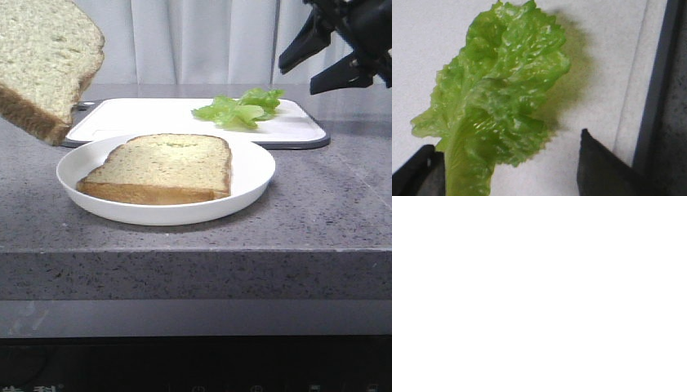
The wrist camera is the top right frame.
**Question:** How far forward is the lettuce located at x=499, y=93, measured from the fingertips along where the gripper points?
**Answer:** 2.6 in.

